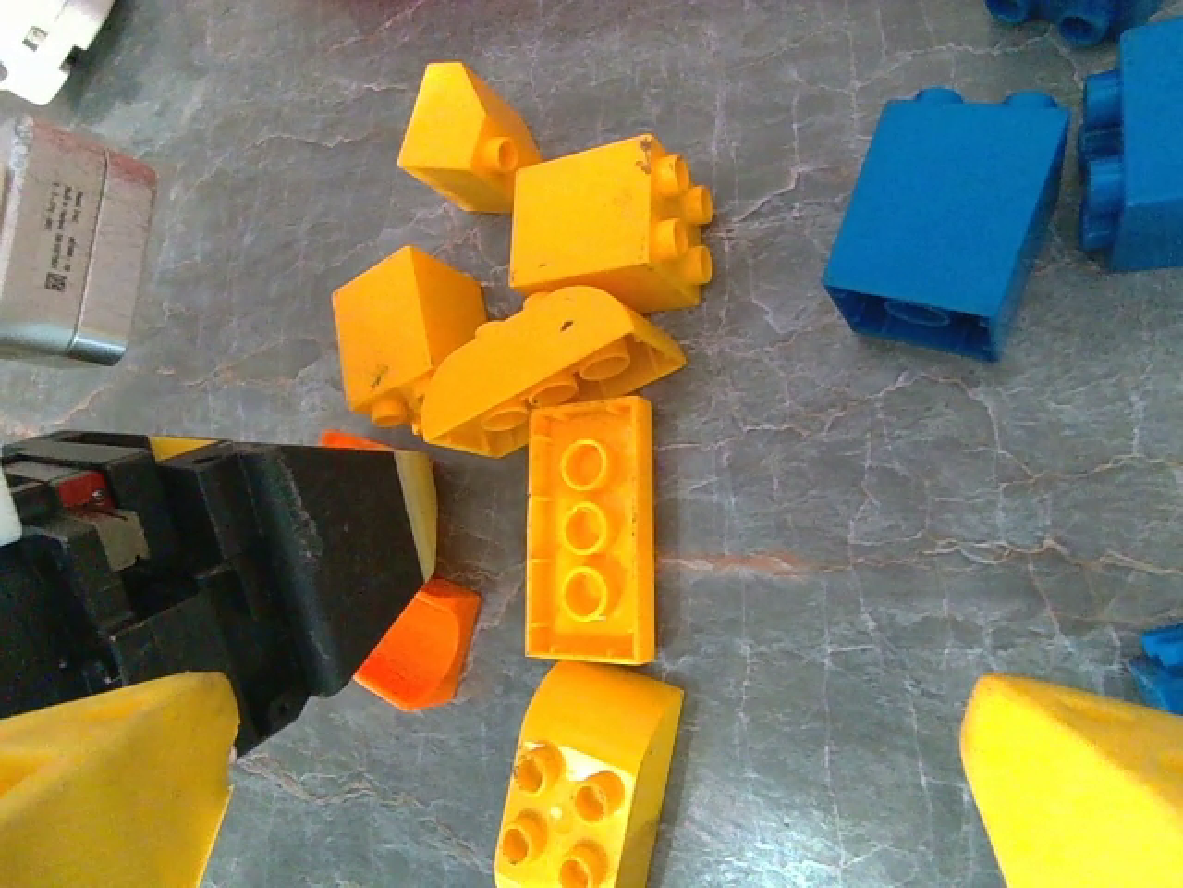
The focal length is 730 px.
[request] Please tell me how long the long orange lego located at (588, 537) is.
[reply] around 64 millimeters
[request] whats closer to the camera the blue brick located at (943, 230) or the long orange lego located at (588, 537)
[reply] the blue brick
